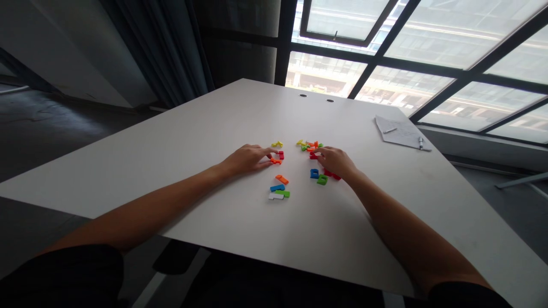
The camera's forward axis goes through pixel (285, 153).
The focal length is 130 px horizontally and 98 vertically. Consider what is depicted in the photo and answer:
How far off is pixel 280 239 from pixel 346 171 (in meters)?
0.243

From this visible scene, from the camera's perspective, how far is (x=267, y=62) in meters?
1.325

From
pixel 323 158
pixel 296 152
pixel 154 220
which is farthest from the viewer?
pixel 296 152

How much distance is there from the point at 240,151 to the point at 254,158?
2.02 inches

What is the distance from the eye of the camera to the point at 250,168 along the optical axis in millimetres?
342

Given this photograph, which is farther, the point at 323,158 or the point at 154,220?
the point at 323,158

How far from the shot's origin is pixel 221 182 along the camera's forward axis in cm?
30.8

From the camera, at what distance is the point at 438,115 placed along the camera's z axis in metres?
1.656

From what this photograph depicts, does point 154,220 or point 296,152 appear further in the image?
point 296,152

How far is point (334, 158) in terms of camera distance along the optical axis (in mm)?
355

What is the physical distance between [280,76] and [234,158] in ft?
5.132

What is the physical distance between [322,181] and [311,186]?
4.0 centimetres

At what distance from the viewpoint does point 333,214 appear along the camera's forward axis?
1.061 feet

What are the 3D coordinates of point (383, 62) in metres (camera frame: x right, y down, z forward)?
(0.881, -1.089, 1.201)

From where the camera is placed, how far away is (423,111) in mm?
1500

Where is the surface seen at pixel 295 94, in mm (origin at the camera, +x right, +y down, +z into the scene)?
(84, -656, 1118)

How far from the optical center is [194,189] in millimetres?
282

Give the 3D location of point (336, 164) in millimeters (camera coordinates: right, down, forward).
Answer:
(134, 38, 348)

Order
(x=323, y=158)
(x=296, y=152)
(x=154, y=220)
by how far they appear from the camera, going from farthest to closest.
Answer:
(x=296, y=152), (x=323, y=158), (x=154, y=220)

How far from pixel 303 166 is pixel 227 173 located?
23.0 centimetres

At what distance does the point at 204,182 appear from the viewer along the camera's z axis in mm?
292

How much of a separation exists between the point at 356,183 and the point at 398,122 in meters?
0.783
